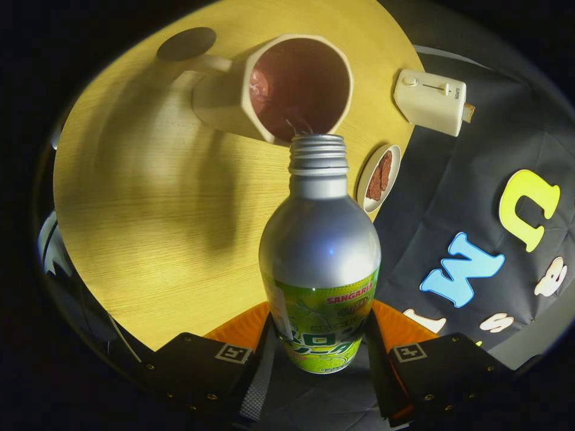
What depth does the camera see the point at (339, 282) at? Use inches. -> 3.0
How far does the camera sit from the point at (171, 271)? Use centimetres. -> 23.3
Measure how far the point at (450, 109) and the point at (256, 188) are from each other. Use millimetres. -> 422
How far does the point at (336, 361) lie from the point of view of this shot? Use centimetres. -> 10.4
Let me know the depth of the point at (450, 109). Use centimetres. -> 23.6
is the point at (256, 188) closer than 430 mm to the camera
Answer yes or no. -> yes
